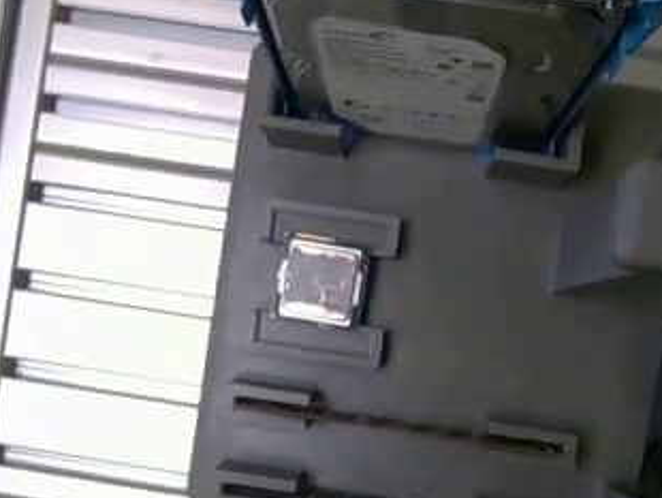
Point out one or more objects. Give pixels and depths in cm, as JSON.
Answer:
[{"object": "hard drive", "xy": [423, 56], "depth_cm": 26.8}, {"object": "square silver CPU chip", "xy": [319, 281], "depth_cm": 35.2}, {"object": "grey parts fixture", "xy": [436, 334], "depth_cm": 35.8}]

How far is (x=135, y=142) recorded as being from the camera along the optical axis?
38.4cm

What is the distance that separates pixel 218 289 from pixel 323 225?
0.175 feet

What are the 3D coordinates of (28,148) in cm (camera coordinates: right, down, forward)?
(-13.3, -4.4, 38.6)

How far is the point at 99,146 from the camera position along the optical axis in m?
0.385

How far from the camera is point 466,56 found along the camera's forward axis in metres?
0.262

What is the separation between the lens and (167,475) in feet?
1.207

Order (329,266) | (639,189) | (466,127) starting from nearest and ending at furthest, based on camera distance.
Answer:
(639,189) < (466,127) < (329,266)

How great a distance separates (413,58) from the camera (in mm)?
269

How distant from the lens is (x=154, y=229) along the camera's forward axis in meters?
0.379

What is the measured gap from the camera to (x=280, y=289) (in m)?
0.353

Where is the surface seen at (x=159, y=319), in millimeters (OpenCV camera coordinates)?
(-75, 32, 375)

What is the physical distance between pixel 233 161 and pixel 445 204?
9.4cm

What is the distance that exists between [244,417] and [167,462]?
0.149 feet

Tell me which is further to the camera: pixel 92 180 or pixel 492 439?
pixel 92 180

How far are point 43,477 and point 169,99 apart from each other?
177 millimetres

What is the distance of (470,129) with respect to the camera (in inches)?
13.07

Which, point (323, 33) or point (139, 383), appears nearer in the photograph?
point (323, 33)
